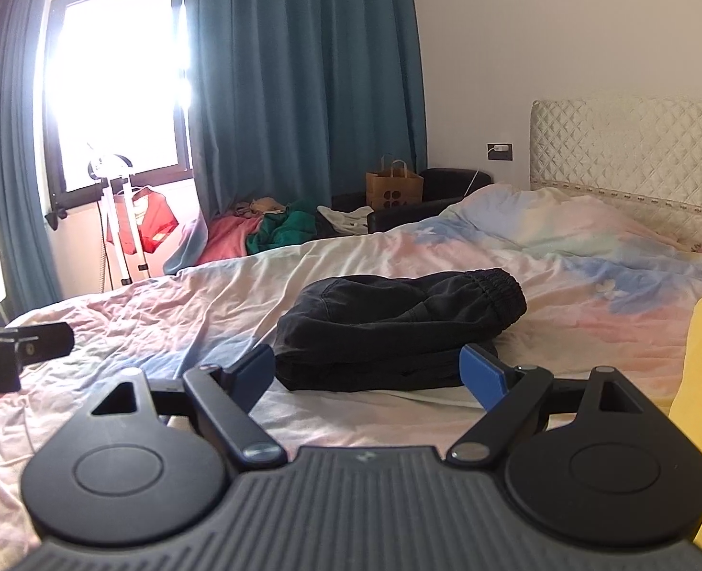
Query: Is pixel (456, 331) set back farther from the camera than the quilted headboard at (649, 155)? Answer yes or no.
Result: no
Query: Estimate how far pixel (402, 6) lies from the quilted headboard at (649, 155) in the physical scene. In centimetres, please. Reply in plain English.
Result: About 174.2 cm.
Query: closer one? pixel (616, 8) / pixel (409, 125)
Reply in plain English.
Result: It's pixel (616, 8).
